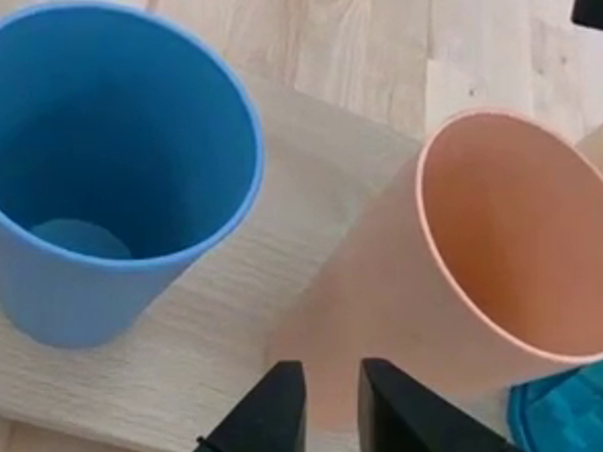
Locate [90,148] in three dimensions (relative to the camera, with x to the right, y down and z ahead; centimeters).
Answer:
(-7.4, -2.7, 22.9)

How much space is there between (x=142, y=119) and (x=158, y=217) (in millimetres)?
40

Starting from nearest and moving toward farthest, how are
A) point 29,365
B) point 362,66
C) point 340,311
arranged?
1. point 340,311
2. point 29,365
3. point 362,66

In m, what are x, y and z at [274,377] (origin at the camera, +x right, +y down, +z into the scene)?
(-0.004, 0.022, 0.096)

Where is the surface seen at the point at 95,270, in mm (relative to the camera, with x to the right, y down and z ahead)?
(-49, 11, 154)

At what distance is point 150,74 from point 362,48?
0.277m

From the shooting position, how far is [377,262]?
0.185m

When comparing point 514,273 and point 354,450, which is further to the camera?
point 354,450

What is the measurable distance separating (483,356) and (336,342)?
59mm

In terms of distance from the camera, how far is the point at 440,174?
0.211 meters

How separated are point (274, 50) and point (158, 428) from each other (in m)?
0.260

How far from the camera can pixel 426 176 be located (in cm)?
20.8

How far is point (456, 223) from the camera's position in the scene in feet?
0.759

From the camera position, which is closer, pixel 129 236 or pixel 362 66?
pixel 129 236

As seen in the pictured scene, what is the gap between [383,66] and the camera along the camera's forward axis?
455mm

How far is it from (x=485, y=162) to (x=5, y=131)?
147 mm

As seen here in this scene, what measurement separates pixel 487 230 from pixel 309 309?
0.067 m

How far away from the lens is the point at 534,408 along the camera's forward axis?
29.7 centimetres

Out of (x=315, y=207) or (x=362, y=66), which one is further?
(x=362, y=66)

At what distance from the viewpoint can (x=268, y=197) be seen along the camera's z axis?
31.0cm

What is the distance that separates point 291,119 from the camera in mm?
339

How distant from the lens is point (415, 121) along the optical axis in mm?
443

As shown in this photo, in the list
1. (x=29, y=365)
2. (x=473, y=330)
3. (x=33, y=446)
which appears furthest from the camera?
(x=33, y=446)
